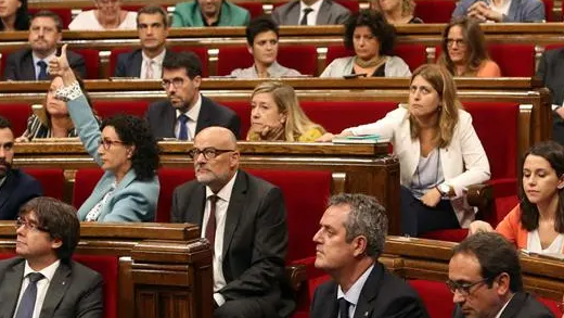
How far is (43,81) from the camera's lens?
11007 millimetres

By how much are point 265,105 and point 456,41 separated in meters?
1.33

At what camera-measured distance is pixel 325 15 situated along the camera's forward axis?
41.9ft

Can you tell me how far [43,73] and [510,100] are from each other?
2970 millimetres

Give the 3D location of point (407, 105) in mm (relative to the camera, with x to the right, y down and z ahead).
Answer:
(397, -169, 9503)

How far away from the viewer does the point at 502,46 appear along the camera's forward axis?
11.0 metres

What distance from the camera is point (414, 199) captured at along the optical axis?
30.1 feet

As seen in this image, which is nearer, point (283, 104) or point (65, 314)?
point (65, 314)

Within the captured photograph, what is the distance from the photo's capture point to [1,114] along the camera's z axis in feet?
35.7

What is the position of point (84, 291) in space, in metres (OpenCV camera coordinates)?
(-0.48, 0.32, 7.30)

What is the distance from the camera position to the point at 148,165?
339 inches

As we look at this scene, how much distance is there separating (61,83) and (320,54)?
1924 mm

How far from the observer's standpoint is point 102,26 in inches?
525

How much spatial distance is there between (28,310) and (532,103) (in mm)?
2699

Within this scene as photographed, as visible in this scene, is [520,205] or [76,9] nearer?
[520,205]

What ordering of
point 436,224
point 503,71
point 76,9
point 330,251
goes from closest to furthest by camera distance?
point 330,251, point 436,224, point 503,71, point 76,9

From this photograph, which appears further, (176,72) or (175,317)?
(176,72)

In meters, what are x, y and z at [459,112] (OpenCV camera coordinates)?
(0.55, -0.14, 9.24)

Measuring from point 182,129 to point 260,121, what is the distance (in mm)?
635

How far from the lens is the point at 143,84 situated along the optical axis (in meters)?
10.5

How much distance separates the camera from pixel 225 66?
39.0ft

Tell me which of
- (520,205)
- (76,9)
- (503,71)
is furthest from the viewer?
(76,9)

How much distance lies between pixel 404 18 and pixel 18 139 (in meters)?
2.55
